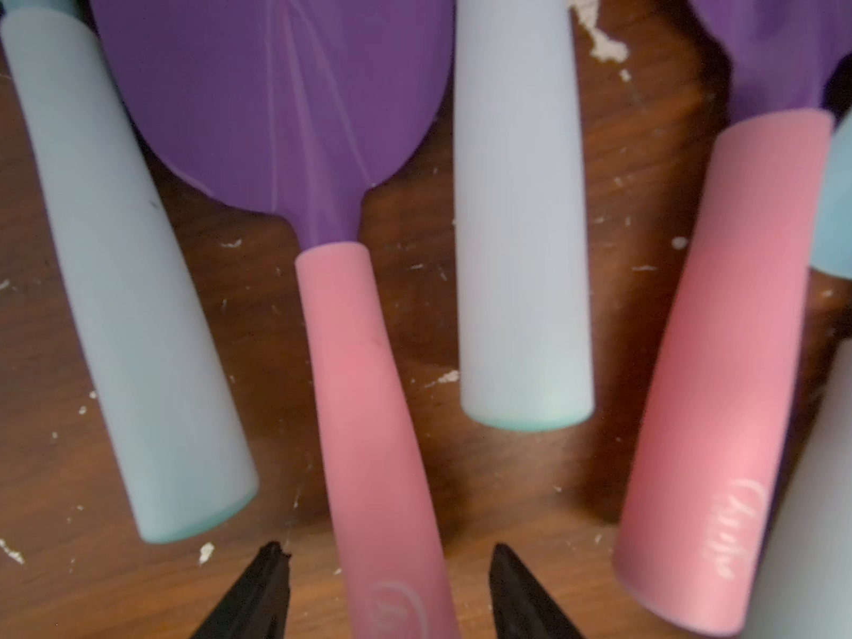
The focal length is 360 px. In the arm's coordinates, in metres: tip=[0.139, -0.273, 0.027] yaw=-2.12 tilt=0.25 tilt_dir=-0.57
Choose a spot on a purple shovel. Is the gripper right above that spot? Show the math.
Purple shovel: pixel (284, 98)
Where the gripper would land: (382, 537)
Error right in the image ≈ -0.023 m
Error up in the image ≈ 0.102 m
Image right, in the arm's axes = (cos(yaw), sin(yaw)) = (cos(-2.12), sin(-2.12)) = (-0.522, -0.853)
Image up, in the arm's axes = (-sin(yaw), cos(yaw)) = (0.853, -0.522)
Move = error right * image right + error up * image up = -0.023 * (-0.522, -0.853) + 0.102 * (0.853, -0.522) = (0.099, -0.034) m
Goal = tip + move = (0.139, -0.273) + (0.099, -0.034) = (0.238, -0.307) m
Length of the move = sqrt(0.099^2 + (-0.034)^2) = 0.105 m
Lined up (within 0.02 m)? 0.105 >= 0.02, so no
